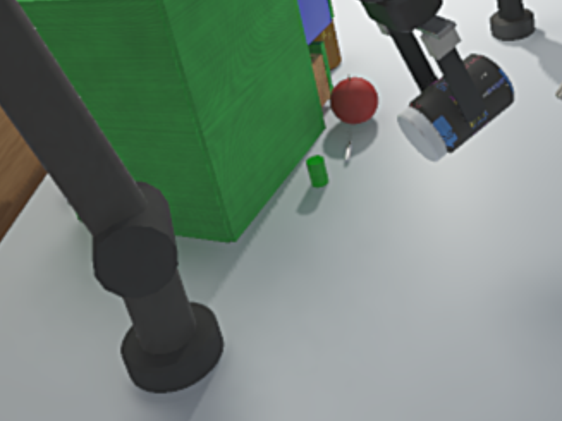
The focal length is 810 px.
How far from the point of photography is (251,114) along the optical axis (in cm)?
106.5

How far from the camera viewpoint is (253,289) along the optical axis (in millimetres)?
977

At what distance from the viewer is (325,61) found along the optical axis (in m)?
1.282

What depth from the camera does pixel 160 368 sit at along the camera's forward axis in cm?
85.1

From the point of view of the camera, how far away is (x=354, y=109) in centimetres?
120.5

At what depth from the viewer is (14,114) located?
70.5cm

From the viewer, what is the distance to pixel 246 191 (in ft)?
3.521

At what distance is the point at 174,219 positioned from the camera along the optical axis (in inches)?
42.79

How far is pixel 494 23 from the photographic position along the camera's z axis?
53.81 inches
